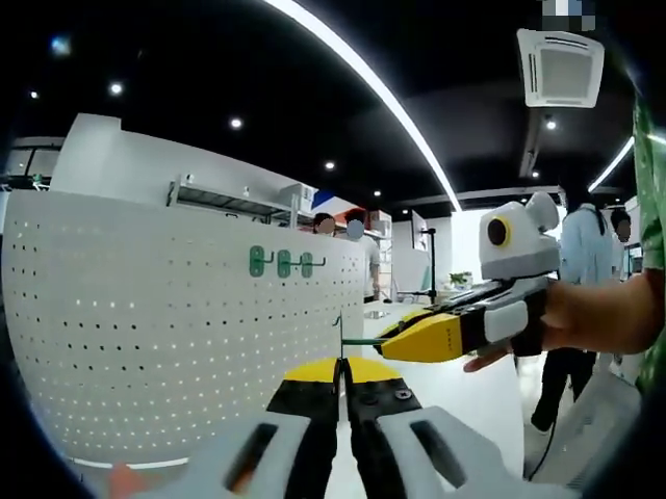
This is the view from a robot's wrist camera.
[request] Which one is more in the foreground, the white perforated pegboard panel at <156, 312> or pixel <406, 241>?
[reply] The white perforated pegboard panel at <156, 312>
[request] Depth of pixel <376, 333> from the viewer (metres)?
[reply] Around 1.018 m
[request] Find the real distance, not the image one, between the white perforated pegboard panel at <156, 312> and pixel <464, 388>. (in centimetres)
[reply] Around 65.1 cm
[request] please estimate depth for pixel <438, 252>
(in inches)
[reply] Around 207.5 in
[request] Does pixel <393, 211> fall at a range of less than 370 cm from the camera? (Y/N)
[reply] N
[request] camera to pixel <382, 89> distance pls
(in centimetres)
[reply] Around 149.1 cm
